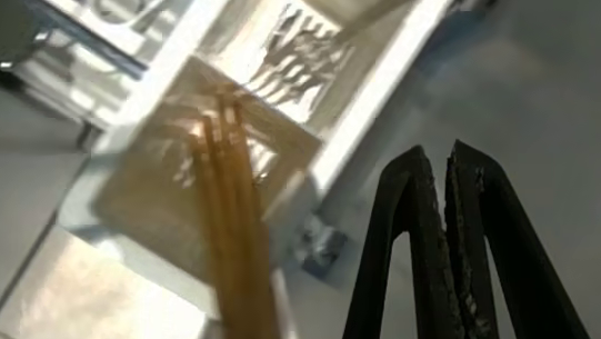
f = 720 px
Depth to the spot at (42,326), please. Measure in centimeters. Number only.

88.3

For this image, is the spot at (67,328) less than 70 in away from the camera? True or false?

true

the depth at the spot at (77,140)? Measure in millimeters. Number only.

776

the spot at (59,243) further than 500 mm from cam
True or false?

true

